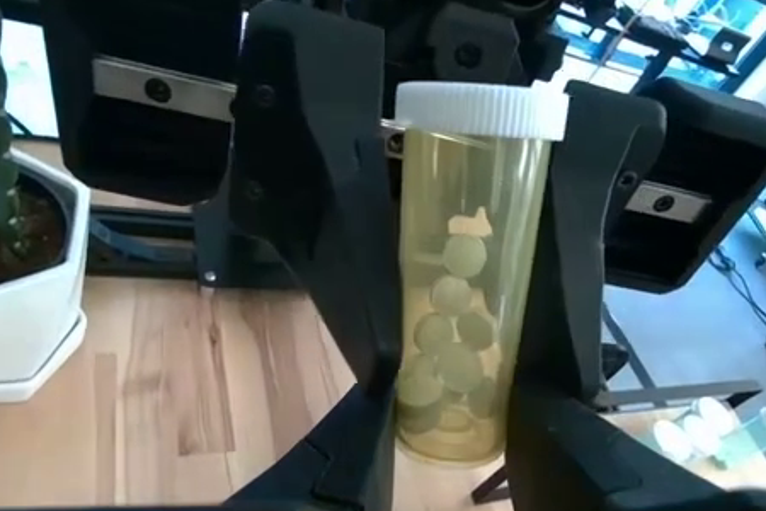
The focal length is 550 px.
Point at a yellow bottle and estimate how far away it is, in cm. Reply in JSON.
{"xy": [484, 130], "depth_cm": 8.4}
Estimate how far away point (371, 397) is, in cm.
9.0
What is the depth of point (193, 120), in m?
0.14
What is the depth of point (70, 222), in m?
0.36
